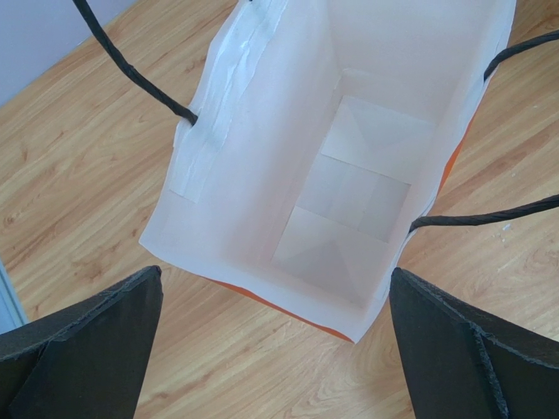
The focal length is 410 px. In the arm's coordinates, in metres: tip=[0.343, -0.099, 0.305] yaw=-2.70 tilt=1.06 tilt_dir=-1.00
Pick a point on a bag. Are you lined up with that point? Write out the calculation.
Bag: at (342, 85)
Going straight down, the gripper lands at: (338, 294)
Error right in the image ≈ 0.011 m
Error up in the image ≈ 0.222 m
Image right, in the arm's axes = (cos(yaw), sin(yaw)) = (cos(-2.70), sin(-2.70)) = (-0.904, -0.427)
Image up, in the arm's axes = (-sin(yaw), cos(yaw)) = (0.427, -0.904)
Move = error right × image right + error up × image up = 0.011 × (-0.904, -0.427) + 0.222 × (0.427, -0.904) = (0.085, -0.205) m
Goal = tip + move = (0.343, -0.099) + (0.085, -0.205) = (0.428, -0.304) m
Length of the move = √(0.085² + (-0.205)²) = 0.222 m
Lined up (within 0.02 m)? 0.222 ≥ 0.02, so no
